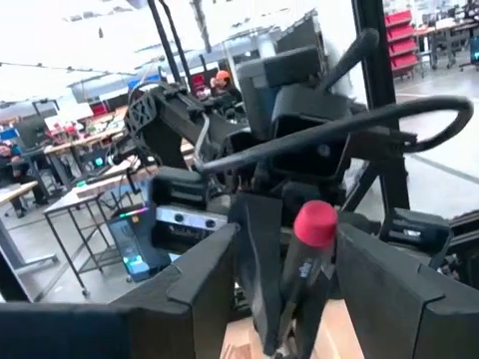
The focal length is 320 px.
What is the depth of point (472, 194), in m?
2.287
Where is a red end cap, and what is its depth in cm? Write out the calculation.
Position in the image: (316, 221)
Endpoints: (309, 244), (323, 202)
Size in pixels = sqrt((323 - 309)^2 + (244 - 202)^2) = 44 px
Actual size ≈ 1.5 cm
Depth = focal length * actual size / size in pixels = 320 * 1.5 / 44 = 10.9 cm
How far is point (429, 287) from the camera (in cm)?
6.4
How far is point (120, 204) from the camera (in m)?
2.442
